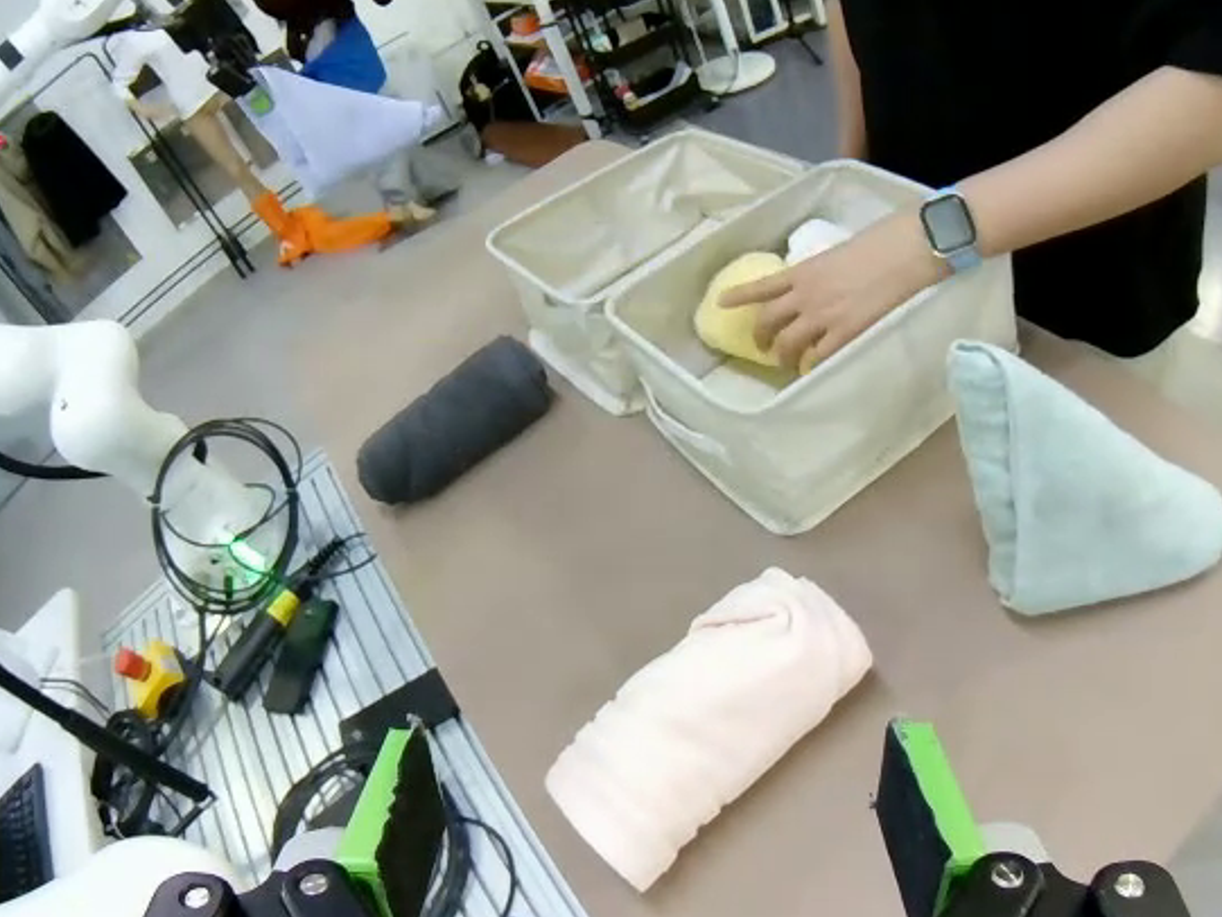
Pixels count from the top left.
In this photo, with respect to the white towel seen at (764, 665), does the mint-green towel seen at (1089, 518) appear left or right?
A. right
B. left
A.
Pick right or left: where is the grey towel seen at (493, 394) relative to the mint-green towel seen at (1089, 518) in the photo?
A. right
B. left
B.
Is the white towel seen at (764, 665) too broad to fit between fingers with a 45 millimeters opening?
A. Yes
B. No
A.
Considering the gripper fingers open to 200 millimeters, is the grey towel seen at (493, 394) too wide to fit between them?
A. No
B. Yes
A.
